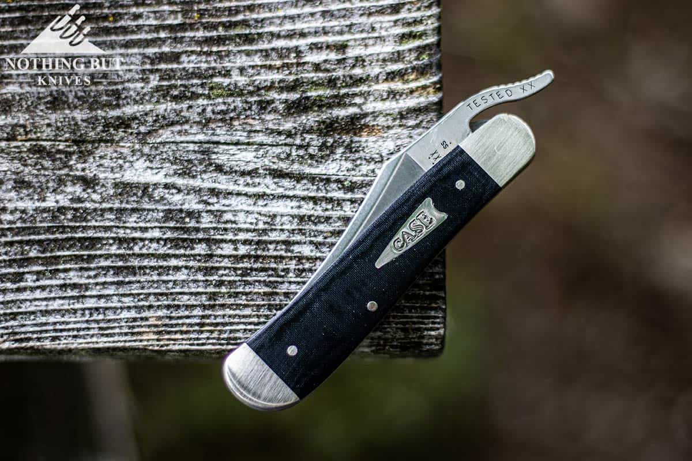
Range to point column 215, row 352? About 24.0 cm.
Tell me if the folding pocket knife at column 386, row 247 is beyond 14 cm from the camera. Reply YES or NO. YES.
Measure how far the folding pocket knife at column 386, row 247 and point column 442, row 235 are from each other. About 1.5 cm.
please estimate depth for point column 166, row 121 About 23.7 cm.
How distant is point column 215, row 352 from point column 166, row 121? About 6.6 cm.
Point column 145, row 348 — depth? About 24.1 cm.
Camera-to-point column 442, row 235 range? About 22.9 cm.
